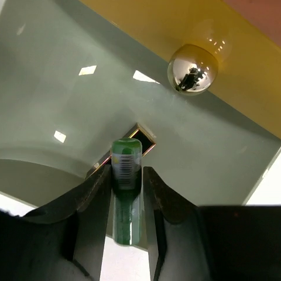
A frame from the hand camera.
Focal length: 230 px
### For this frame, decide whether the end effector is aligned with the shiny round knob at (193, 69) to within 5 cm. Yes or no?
No.

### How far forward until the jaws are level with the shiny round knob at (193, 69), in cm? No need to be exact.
1 cm.

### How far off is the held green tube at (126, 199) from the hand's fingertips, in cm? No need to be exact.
The gap is 2 cm.

